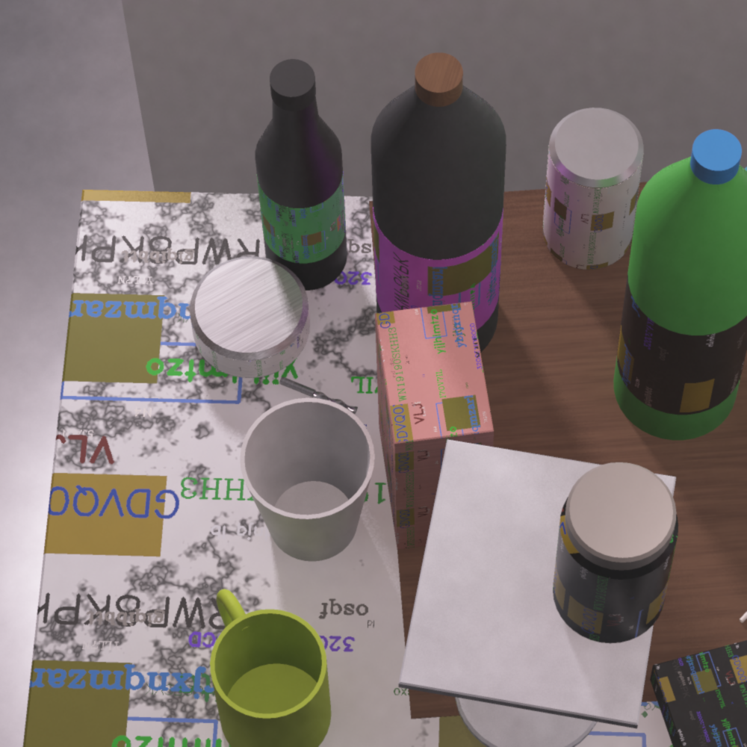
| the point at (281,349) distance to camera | 1.88 meters |
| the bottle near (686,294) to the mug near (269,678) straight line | 0.39 meters |
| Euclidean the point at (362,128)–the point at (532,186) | 0.18 meters |
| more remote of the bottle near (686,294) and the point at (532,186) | the point at (532,186) |
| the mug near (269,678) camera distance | 1.79 meters |
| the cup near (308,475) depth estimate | 1.85 meters |
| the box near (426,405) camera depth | 1.70 meters |
